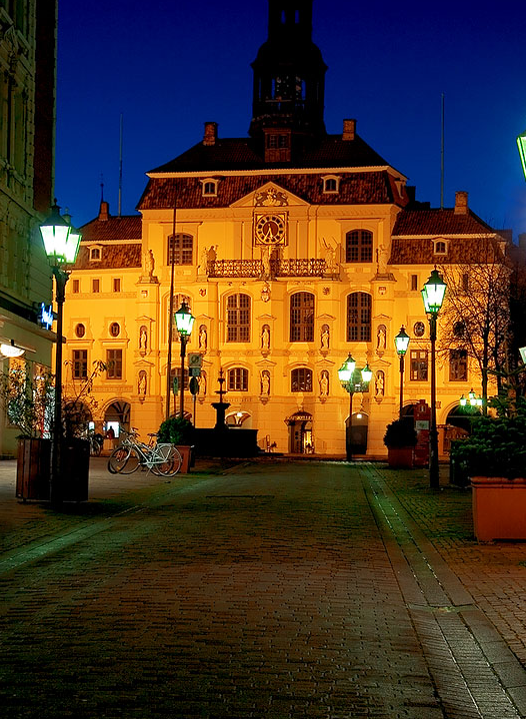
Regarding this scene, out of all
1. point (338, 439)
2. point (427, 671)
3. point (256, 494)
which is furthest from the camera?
point (338, 439)

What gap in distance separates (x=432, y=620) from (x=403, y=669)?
2.27m

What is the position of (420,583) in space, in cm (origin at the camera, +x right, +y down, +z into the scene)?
(153, 218, 1223)

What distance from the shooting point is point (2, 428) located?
3947cm

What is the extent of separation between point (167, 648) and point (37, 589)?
123 inches

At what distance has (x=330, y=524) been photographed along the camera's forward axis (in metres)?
18.4

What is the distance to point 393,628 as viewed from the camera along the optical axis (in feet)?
30.5

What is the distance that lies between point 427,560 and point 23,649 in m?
7.08

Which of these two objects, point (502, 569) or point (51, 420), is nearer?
point (502, 569)

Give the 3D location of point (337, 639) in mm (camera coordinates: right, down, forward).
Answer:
(509, 1913, 8626)

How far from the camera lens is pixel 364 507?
22.7 metres

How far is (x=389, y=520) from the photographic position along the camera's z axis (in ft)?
65.3

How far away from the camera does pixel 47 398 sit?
24.1m

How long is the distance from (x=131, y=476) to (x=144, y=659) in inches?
916

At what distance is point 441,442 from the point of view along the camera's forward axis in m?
75.1

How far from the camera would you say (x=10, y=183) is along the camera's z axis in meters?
40.3

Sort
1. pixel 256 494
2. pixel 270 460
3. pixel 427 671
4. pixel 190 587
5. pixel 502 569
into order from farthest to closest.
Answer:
pixel 270 460 > pixel 256 494 > pixel 502 569 > pixel 190 587 > pixel 427 671

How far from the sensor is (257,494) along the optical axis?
25.0 m

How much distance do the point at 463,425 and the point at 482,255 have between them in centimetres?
4412

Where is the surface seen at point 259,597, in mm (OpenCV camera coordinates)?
(-28, 1975, 10484)

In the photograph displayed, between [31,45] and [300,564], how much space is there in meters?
33.2

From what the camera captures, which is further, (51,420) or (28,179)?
(28,179)

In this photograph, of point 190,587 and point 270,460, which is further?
point 270,460
